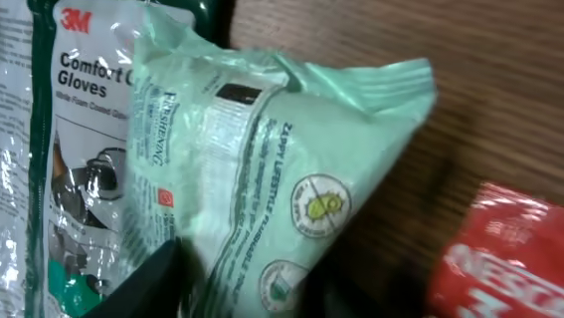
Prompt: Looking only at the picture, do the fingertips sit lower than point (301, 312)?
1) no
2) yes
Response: 1)

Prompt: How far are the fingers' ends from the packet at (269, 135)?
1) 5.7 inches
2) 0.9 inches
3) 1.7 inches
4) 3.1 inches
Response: 3)

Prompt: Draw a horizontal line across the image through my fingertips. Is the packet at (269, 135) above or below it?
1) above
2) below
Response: 1)

